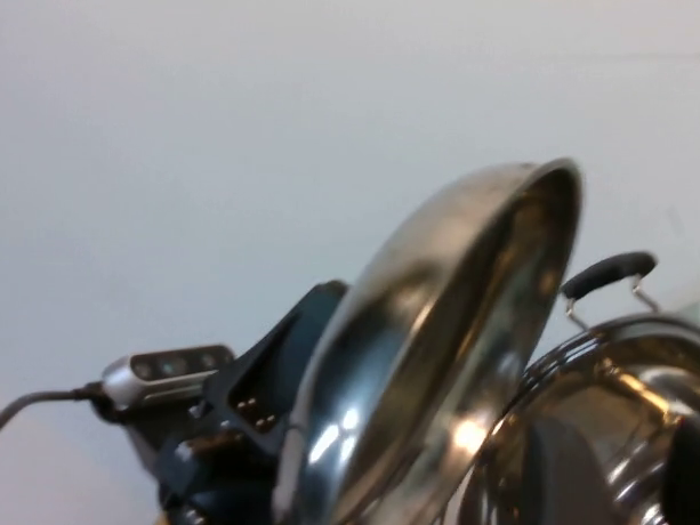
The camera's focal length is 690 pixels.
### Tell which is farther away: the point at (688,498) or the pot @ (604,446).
The pot @ (604,446)

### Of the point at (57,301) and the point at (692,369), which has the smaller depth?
The point at (692,369)

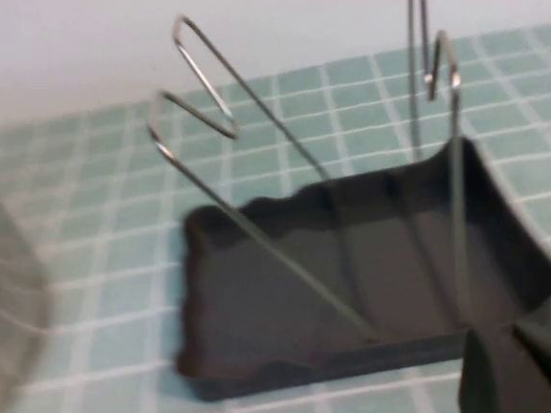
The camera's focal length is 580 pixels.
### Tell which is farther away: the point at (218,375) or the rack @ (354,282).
The rack @ (354,282)

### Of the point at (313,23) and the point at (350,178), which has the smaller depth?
The point at (350,178)

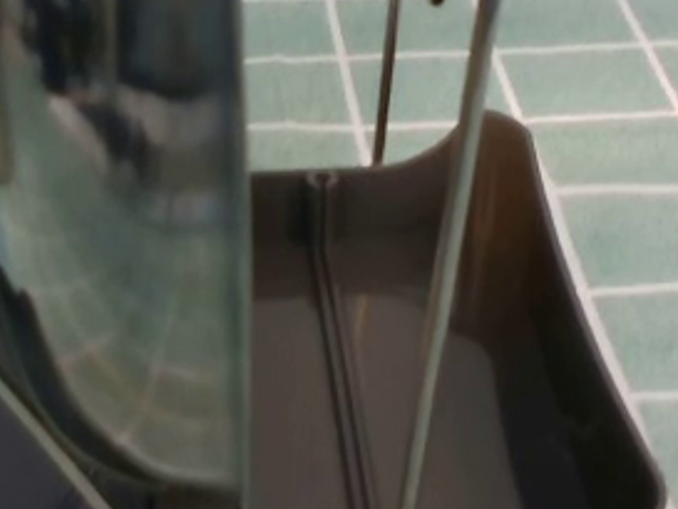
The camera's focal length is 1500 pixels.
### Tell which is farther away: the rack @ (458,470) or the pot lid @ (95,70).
The rack

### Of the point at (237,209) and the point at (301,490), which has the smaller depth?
The point at (237,209)

